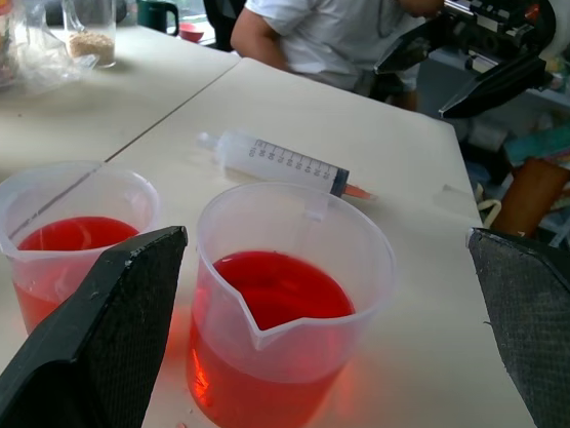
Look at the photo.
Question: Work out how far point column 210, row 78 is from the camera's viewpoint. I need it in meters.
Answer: 0.60 m

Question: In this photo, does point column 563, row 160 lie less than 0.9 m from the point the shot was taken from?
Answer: No

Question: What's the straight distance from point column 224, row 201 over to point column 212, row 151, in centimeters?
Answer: 24 cm

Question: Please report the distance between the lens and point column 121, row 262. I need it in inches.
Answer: 3 in

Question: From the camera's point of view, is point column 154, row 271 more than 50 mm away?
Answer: Yes

